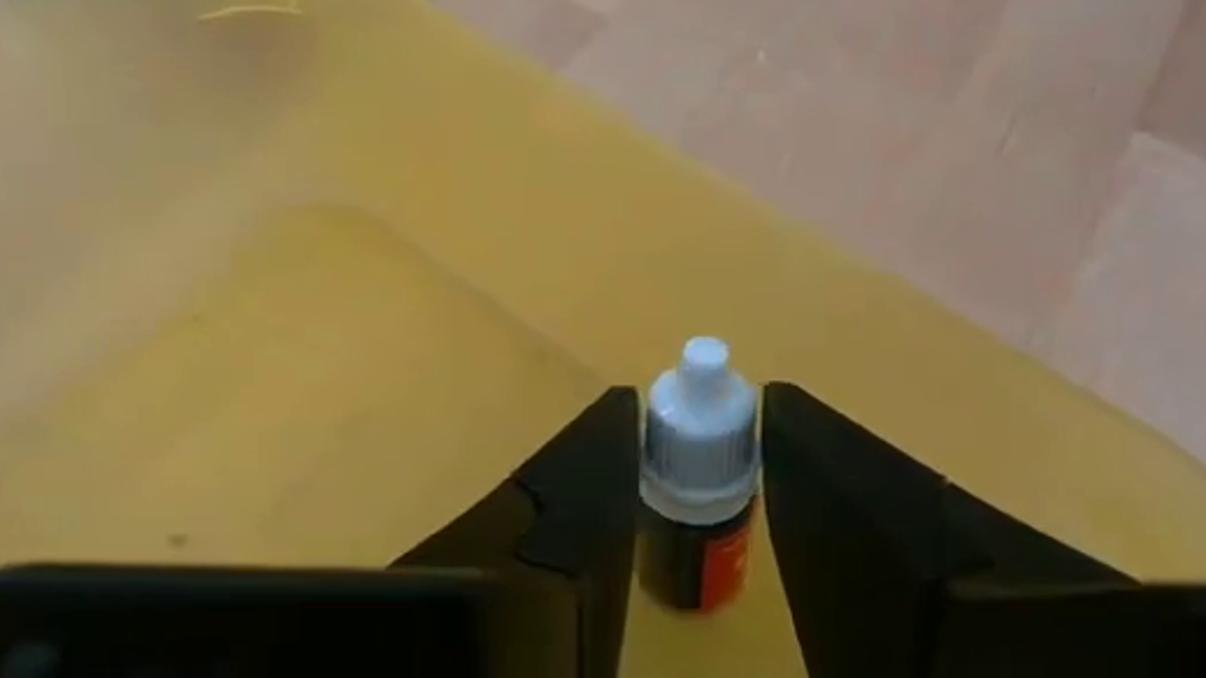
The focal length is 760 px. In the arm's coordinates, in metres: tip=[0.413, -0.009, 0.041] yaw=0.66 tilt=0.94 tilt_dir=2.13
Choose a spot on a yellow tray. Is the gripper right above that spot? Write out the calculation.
Yellow tray: pixel (207, 330)
Going straight down, the gripper lands at: (677, 422)
Error right in the image ≈ -0.089 m
Error up in the image ≈ 0.035 m
Image right, in the arm's axes = (cos(yaw), sin(yaw)) = (cos(0.66), sin(0.66)) = (0.790, 0.613)
Image up, in the arm's axes = (-sin(yaw), cos(yaw)) = (-0.613, 0.790)
Move = error right × image right + error up × image up = -0.089 × (0.790, 0.613) + 0.035 × (-0.613, 0.790) = (-0.092, -0.027) m
New position = tip + move = (0.413, -0.009) + (-0.092, -0.027) = (0.321, -0.036) m
Distance to move = √((-0.092)² + (-0.027)²) = 0.096 m
Lined up (within 0.02 m)? 0.096 ≥ 0.02, so no
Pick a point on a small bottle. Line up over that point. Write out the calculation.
Small bottle: pixel (688, 498)
Going straight down, the gripper lands at: (677, 422)
Error right in the image ≈ 0.000 m
Error up in the image ≈ -0.014 m
Image right, in the arm's axes = (cos(yaw), sin(yaw)) = (cos(0.66), sin(0.66)) = (0.790, 0.613)
Image up, in the arm's axes = (-sin(yaw), cos(yaw)) = (-0.613, 0.790)
Move = error right × image right + error up × image up = 0.000 × (0.790, 0.613) + (-0.014) × (-0.613, 0.790) = (0.009, -0.011) m
New position = tip + move = (0.413, -0.009) + (0.009, -0.011) = (0.422, -0.020) m
Distance to move = √(0.009² + (-0.011)²) = 0.014 m
Lined up before moving (within 0.02 m)? 0.014 < 0.02, so yes
